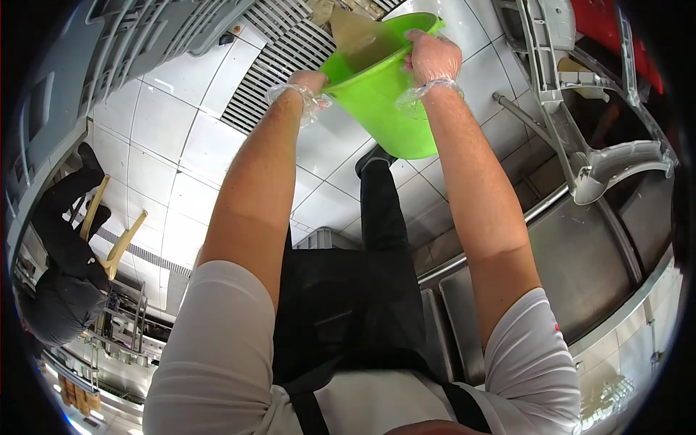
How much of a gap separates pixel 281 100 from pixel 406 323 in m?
0.492

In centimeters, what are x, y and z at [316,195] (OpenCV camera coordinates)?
(-14.6, -10.4, 101.5)

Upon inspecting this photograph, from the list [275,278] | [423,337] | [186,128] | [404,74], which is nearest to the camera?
[275,278]

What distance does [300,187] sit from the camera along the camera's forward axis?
3.236ft

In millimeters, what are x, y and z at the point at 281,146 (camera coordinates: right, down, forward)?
(-79, -86, 250)

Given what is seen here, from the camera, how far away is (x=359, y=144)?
80.8cm

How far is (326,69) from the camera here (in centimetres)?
45.3

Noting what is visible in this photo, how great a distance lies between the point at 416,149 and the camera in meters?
0.461

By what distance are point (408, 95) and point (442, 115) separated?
4.9 centimetres

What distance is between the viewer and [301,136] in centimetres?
80.4

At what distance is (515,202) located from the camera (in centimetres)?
21.3

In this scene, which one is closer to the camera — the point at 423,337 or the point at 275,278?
the point at 275,278

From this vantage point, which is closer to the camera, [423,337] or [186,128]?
[423,337]

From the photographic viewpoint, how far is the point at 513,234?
0.673 ft

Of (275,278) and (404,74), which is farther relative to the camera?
(404,74)

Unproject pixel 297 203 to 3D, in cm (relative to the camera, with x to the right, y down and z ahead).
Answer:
(-24.2, -7.0, 104.2)

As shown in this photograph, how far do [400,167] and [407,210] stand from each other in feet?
1.141

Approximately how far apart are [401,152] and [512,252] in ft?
1.174

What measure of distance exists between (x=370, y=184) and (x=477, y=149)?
53.0 cm

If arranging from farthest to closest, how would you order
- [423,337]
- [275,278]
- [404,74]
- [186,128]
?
[186,128]
[423,337]
[404,74]
[275,278]

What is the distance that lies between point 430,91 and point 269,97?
0.247 m

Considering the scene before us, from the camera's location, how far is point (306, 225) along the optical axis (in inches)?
45.37

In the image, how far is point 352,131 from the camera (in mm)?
766
